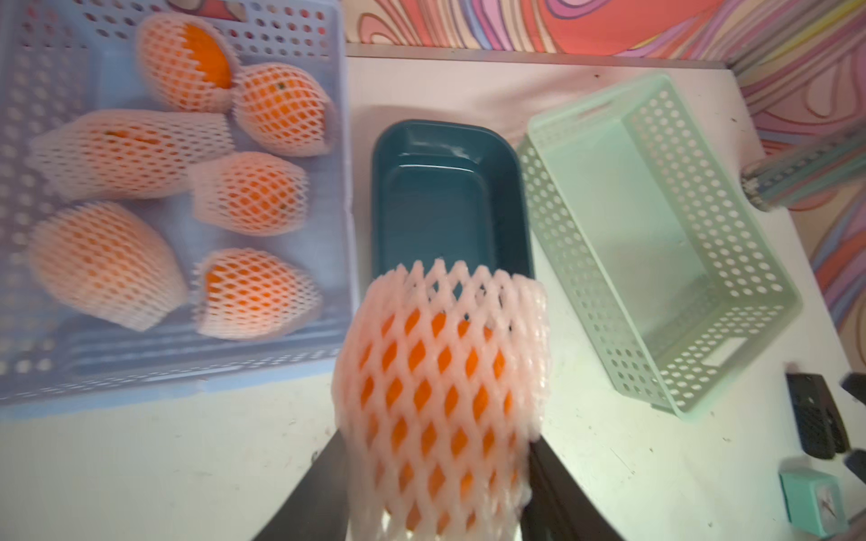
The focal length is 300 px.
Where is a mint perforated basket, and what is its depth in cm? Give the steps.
Location: (678, 286)
Edge pixels: (566, 292), (745, 199)
Size in pixels = √((745 - 566)² + (292 - 199)²) = 202 px
Real size ≈ 26.5 cm
Depth = focal length · real size / size in pixels = 300 · 26.5 / 202 = 39.4 cm
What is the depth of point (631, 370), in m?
0.331
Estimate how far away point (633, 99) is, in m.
0.423
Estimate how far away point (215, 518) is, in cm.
26.2
